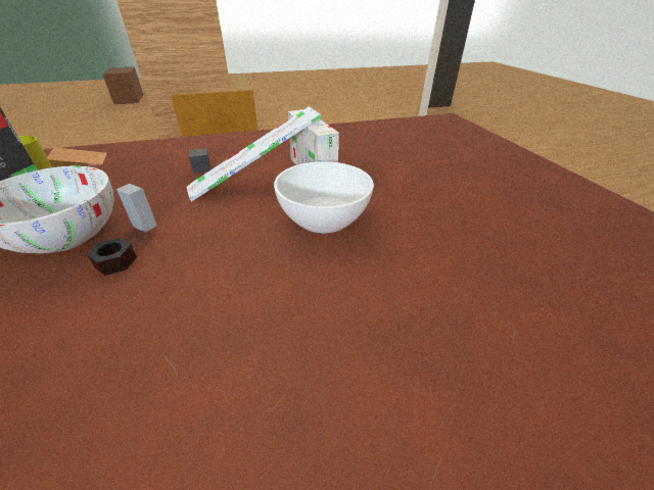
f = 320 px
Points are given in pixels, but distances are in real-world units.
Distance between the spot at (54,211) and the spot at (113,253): 13.6 cm
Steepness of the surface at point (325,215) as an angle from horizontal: 78°
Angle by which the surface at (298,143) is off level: 90°
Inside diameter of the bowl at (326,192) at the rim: 12.4 cm
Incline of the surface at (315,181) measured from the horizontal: 65°
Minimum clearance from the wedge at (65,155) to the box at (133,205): 24.3 cm
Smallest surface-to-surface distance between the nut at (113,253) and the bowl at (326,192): 17.9 cm
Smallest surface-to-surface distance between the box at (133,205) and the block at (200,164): 15.1 cm
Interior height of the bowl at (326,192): 4.7 cm
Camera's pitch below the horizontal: 38°
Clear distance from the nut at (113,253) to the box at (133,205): 3.8 cm
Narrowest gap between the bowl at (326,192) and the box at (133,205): 16.3 cm
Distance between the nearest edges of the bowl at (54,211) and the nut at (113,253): 1.9 cm
